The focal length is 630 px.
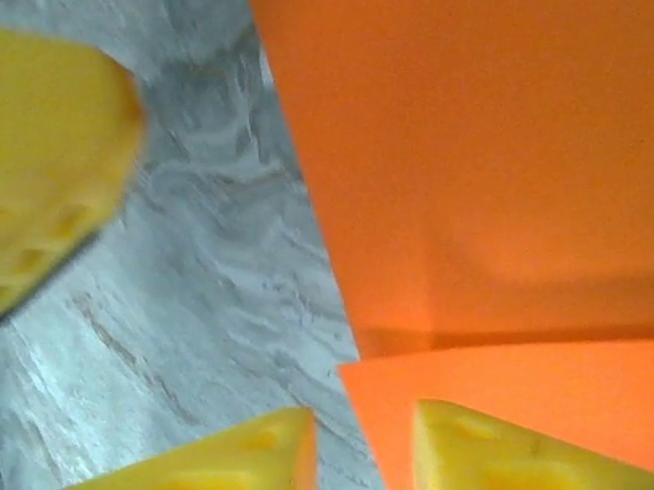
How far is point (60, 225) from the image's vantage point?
0.395 ft

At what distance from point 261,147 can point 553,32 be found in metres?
0.102

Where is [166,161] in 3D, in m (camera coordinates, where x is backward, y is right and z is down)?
(-0.238, -0.060, -0.032)

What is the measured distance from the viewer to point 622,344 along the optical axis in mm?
116

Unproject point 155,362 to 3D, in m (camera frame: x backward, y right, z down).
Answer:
(-0.288, -0.076, 0.052)

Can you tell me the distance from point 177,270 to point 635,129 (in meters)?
0.187

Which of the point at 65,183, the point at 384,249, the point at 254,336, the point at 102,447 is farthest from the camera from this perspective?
the point at 102,447

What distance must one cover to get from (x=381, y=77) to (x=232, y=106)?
7.0 cm

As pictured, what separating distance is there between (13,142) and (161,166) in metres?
0.149

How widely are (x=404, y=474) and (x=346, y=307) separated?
0.157ft

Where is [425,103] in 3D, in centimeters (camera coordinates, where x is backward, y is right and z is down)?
(-13.5, 2.2, -3.1)

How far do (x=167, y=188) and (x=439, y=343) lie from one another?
0.133 meters

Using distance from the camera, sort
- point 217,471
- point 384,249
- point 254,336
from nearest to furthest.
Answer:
point 217,471
point 384,249
point 254,336

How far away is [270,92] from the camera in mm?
182

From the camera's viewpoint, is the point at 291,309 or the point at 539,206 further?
the point at 291,309

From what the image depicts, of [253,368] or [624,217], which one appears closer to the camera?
[624,217]

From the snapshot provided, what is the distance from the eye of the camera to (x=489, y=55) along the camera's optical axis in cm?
12.0

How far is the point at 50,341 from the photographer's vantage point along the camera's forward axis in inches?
15.70

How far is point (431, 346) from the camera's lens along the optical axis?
154 mm

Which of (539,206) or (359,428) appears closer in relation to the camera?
(539,206)

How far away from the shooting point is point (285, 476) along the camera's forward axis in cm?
7.3

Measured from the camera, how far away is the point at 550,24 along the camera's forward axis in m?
0.110

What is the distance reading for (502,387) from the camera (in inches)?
5.51
